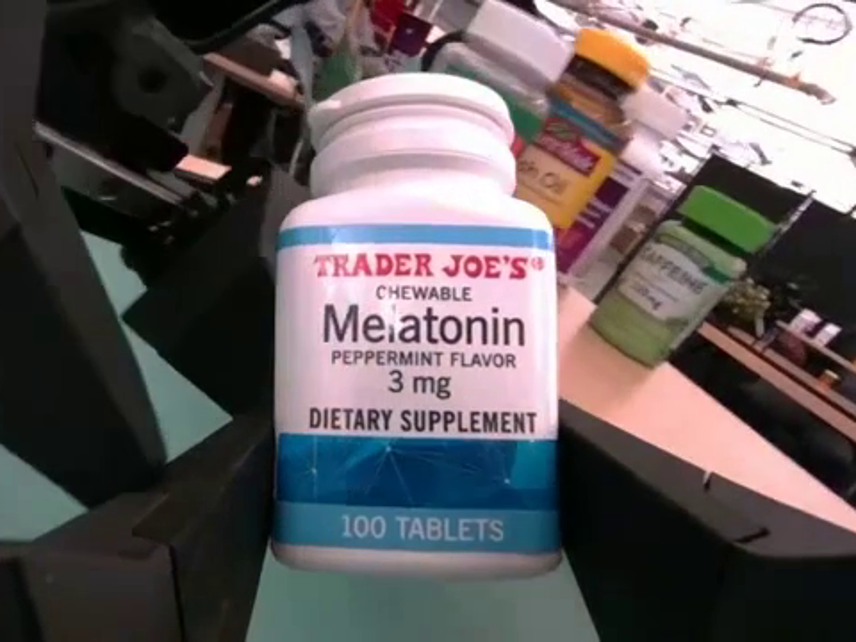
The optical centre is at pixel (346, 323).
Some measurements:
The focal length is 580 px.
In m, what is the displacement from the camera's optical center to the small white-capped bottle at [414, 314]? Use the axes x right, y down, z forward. (0.010, -0.001, 0.091)
